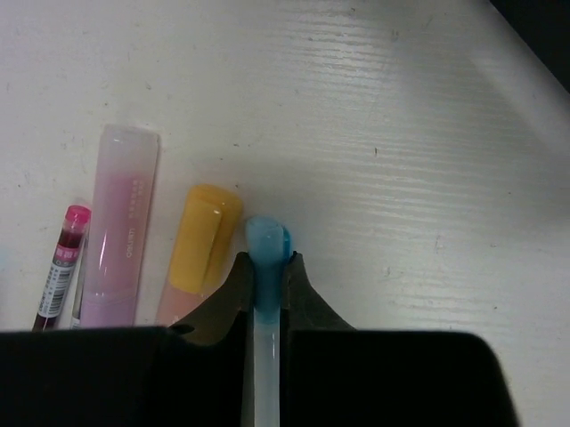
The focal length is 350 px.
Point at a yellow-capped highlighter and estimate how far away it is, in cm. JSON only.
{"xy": [212, 209], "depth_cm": 14.3}
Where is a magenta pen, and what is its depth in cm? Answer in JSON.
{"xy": [127, 149], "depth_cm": 14.9}
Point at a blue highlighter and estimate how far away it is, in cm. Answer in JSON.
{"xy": [270, 245], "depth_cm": 13.5}
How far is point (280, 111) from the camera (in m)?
0.144
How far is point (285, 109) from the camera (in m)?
0.144
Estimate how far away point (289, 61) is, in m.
0.140
